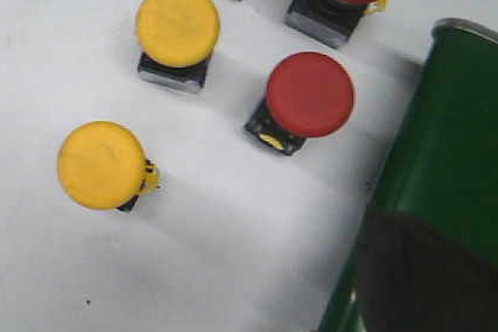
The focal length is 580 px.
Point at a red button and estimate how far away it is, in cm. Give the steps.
Location: (311, 89)
Edge pixels: (279, 64), (340, 125)
Apparent size = sqrt((340 - 279)**2 + (125 - 64)**2) = 86 px
Real size ~ 3.7 cm
Distance from the camera = focal length * real size / apparent size = 580 * 3.7 / 86 = 25.0 cm
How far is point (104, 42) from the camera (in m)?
0.33
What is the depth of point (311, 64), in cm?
25.5
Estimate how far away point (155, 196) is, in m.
0.32
